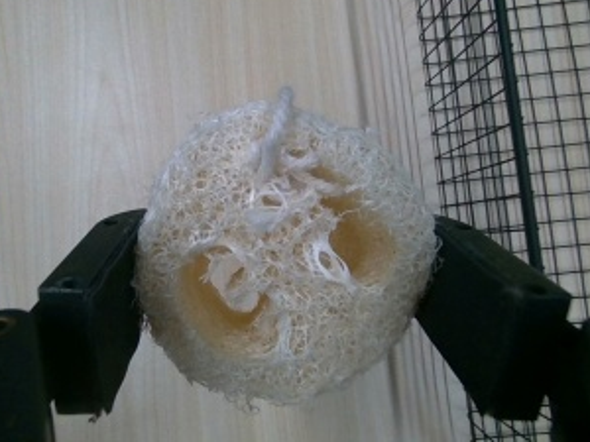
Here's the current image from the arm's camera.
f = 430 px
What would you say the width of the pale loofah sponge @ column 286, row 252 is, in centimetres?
Approximately 4.9 centimetres.
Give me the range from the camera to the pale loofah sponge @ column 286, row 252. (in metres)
Approximately 0.069 metres.
